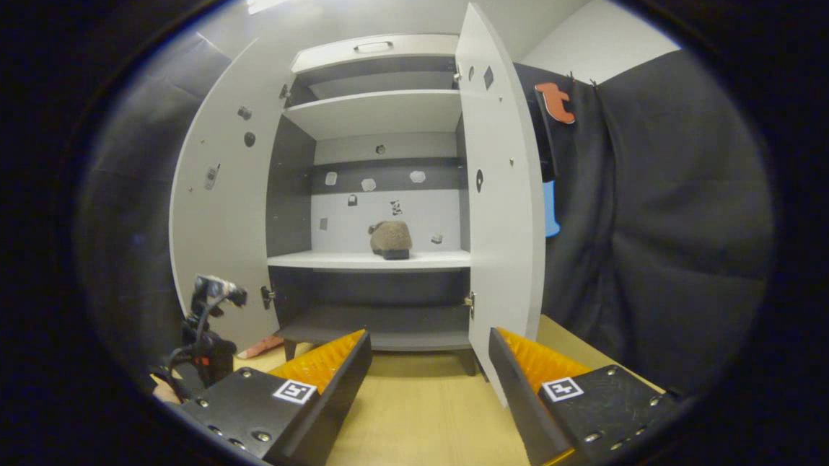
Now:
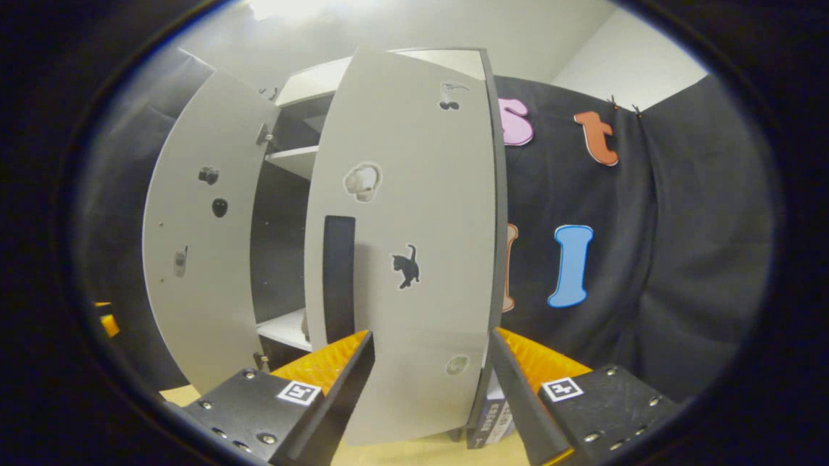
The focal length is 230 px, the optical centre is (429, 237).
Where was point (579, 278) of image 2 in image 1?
[551, 214]
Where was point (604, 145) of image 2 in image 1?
[562, 108]
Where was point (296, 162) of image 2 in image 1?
[308, 114]
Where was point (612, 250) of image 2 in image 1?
[576, 191]
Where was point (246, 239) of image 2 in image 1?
[266, 171]
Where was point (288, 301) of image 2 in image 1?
[293, 241]
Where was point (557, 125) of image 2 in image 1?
hidden
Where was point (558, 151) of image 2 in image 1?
hidden
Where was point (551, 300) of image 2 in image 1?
hidden
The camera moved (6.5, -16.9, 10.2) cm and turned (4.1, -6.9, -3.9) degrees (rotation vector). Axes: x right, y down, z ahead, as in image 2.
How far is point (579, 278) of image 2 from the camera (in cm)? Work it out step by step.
In image 1: (551, 214)
Lens distortion: too large to triangulate
Estimated depth ~ 64.5 cm
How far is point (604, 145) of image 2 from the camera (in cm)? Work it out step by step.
In image 1: (562, 108)
Lens distortion: too large to triangulate
Estimated depth ~ 62.2 cm
